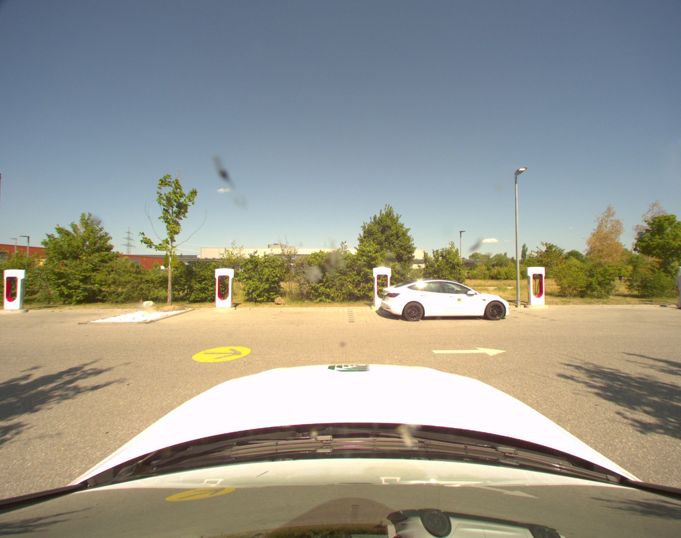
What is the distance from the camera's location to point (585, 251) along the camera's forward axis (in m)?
28.9

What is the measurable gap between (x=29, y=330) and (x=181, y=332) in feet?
15.7

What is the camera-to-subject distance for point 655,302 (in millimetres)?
12218

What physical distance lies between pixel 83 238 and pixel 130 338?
53.2 ft

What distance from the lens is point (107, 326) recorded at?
8.11 metres

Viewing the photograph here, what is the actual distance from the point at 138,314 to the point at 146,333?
13.6 feet

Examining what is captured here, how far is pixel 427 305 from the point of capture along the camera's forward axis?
8859 mm

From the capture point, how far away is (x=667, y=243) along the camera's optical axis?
18.1 meters

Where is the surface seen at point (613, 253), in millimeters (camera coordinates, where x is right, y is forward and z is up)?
(29753, 28278, 1510)

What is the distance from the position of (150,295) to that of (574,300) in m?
21.4

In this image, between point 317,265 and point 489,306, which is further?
point 317,265

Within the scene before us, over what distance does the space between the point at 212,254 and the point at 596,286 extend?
7788 cm

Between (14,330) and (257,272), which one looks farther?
(257,272)

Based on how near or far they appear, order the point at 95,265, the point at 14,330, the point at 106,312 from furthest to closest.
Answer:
the point at 95,265 → the point at 106,312 → the point at 14,330

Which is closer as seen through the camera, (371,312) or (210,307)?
(371,312)

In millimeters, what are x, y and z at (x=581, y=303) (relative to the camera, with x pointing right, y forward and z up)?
(11170, 12030, -1659)

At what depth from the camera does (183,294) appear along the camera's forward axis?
609 inches

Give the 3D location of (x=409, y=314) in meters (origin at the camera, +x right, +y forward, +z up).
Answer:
(2.24, 8.81, -1.60)

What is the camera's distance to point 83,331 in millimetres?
7337

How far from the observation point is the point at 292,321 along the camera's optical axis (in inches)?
343

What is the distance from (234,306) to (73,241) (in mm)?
14232

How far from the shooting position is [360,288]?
13.7m

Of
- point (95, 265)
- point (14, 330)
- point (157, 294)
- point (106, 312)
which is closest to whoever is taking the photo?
point (14, 330)
